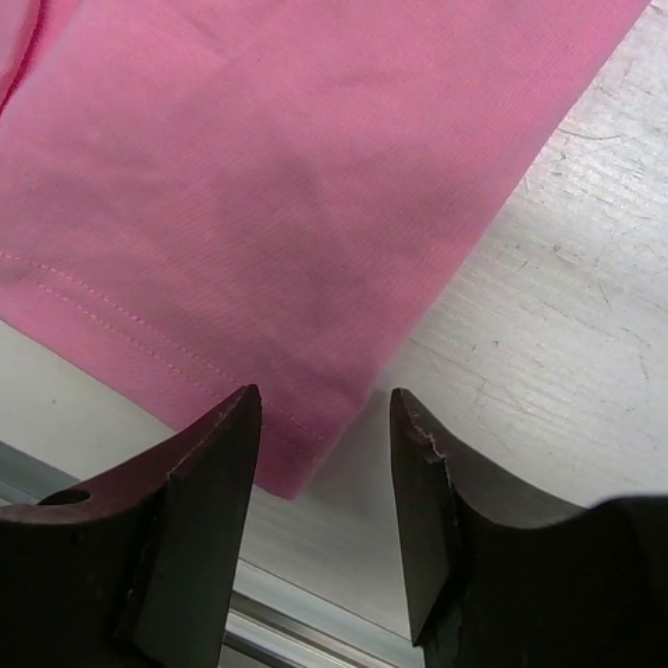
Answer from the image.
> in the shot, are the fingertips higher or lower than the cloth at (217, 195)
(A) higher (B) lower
(B)
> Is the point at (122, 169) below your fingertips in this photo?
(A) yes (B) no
(B)
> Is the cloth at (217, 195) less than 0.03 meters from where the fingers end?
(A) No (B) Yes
(A)
